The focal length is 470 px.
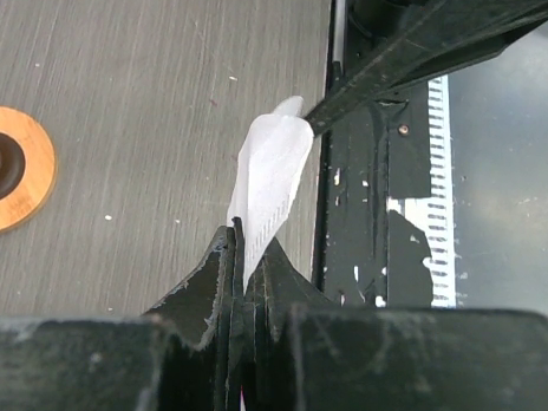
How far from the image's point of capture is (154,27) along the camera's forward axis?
470mm

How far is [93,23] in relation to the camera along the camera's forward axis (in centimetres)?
46.1

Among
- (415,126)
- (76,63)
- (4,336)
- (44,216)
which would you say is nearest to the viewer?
(4,336)

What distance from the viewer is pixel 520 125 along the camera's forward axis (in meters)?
0.505

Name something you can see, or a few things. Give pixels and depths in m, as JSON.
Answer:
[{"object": "filter", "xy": [273, 173], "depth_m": 0.144}]

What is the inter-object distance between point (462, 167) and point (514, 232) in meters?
0.081

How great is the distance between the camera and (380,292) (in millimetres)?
434

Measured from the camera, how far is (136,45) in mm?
461

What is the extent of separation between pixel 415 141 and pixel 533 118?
146mm

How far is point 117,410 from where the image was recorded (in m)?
0.030

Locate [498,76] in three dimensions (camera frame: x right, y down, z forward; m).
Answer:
(0.251, -0.145, 0.518)

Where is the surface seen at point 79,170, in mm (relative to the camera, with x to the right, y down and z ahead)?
(-180, -32, 420)

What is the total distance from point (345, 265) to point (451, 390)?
41.0 centimetres

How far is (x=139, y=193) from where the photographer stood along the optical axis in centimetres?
42.4

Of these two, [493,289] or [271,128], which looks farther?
[493,289]

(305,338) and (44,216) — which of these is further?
(44,216)

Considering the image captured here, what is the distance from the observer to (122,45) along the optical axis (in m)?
0.459

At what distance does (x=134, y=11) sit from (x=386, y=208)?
33.0 cm
